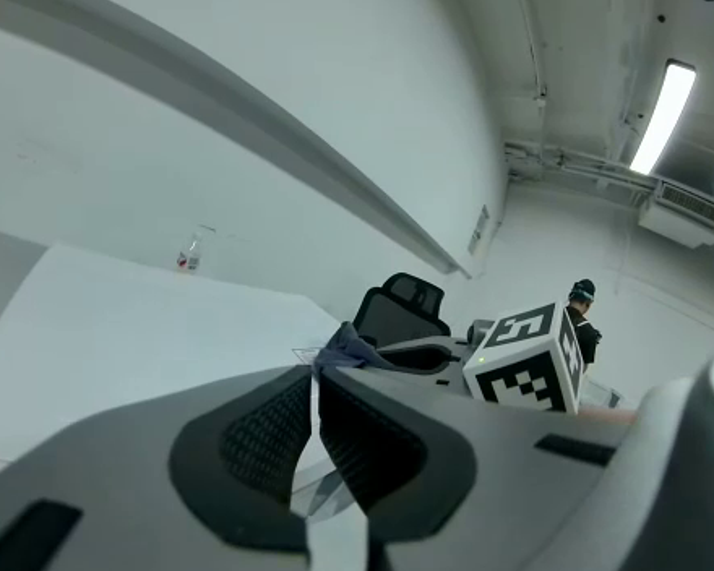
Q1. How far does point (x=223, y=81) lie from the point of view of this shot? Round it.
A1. ~56 cm

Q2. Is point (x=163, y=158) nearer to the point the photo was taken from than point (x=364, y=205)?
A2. Yes

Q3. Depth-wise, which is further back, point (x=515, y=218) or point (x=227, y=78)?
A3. Point (x=515, y=218)

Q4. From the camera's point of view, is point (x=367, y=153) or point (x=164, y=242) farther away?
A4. Point (x=367, y=153)

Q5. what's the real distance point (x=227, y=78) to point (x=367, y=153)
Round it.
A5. ~68 cm

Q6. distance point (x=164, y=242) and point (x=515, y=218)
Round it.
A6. ~434 cm

